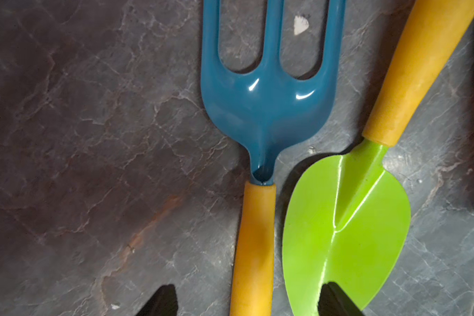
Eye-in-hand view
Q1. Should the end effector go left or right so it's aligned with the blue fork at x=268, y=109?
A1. Right for the blue fork at x=268, y=109.

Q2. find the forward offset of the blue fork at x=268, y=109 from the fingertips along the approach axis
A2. Around 2.5 in forward.

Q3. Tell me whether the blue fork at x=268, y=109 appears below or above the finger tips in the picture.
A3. In the picture, the blue fork at x=268, y=109 is above the finger tips.

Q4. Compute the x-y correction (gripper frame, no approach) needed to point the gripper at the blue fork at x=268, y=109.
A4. Move the gripper 0.4 in right and 2.1 in up.

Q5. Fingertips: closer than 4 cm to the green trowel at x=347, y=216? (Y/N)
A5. N.

